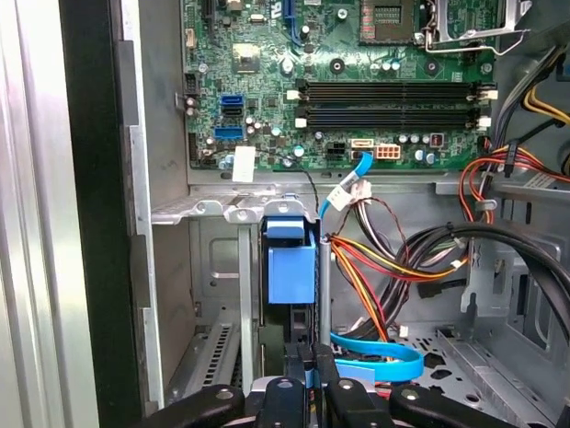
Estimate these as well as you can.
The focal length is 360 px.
Input: Which has the larger depth value, the spot at pixel (117, 88) or the spot at pixel (379, 130)?
Output: spot at pixel (379, 130)
Input: From the camera's point of view, which is nearer: the spot at pixel (396, 229) or the spot at pixel (408, 402)?
Output: spot at pixel (408, 402)
Input: How far is the spot at pixel (477, 318) from me, looking through this camera? Answer in cm. Number only.
Output: 31.6
Input: please estimate depth for the spot at pixel (350, 31)
Answer in cm. Number only.
Output: 28.3
Input: dist the spot at pixel (379, 130) to the spot at pixel (408, 402)? Answer in cm. Number only.
Output: 23.0
